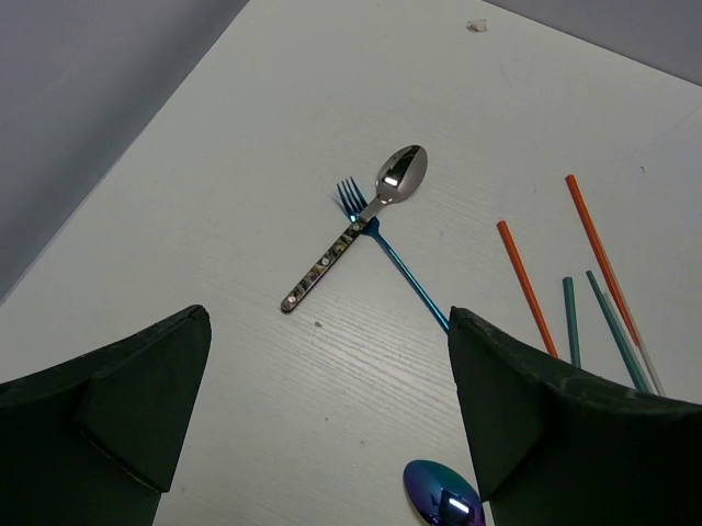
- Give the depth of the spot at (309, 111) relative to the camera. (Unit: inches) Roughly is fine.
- 19 inches
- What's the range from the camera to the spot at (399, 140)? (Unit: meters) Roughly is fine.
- 0.47 meters
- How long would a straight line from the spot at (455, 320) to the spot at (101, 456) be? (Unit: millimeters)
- 103 millimeters
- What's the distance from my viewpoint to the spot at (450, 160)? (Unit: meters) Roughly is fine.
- 0.46 meters
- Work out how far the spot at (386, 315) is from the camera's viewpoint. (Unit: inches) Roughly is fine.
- 15 inches
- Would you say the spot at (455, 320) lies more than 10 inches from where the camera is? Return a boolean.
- False
